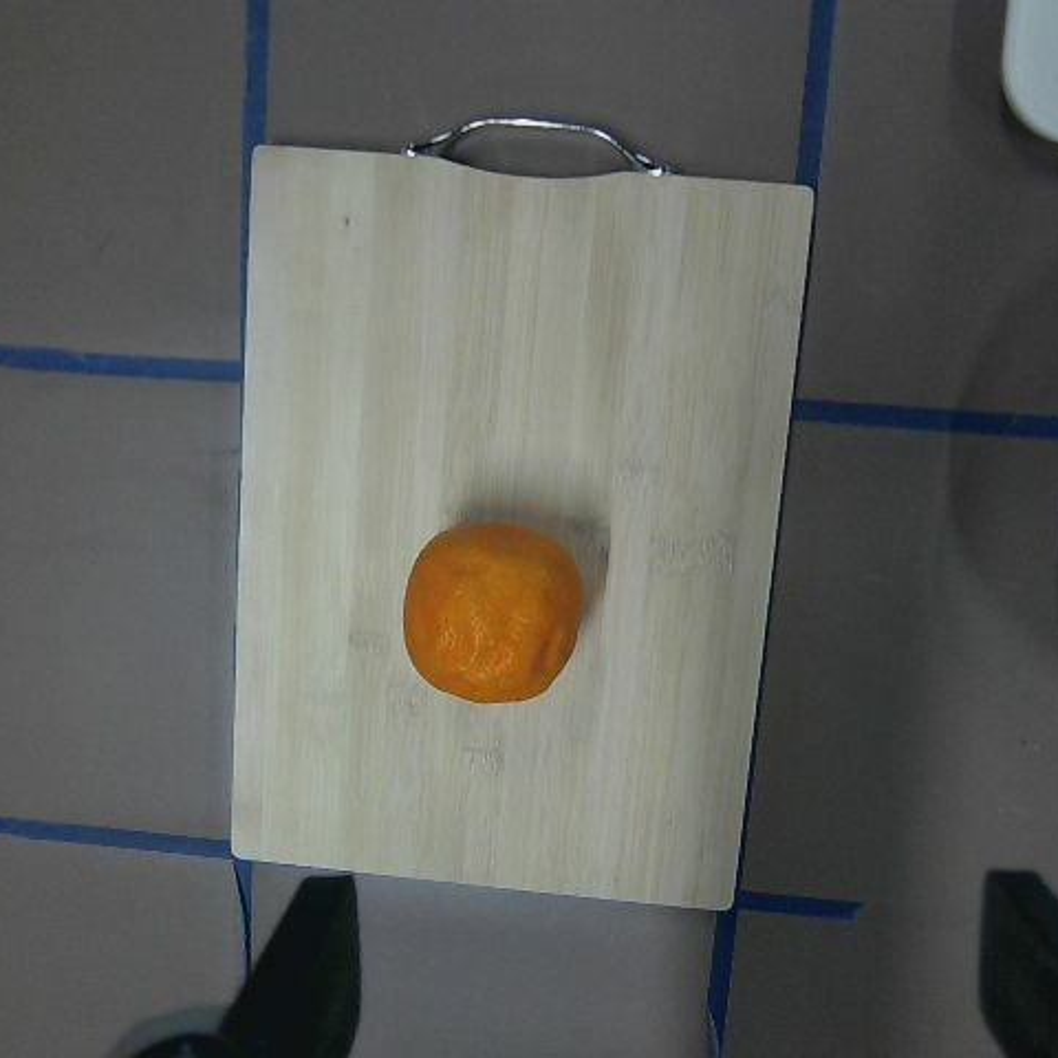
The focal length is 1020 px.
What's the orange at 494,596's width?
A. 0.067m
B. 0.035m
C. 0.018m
A.
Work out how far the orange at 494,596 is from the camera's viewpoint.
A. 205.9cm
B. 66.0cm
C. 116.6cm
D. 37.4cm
D.
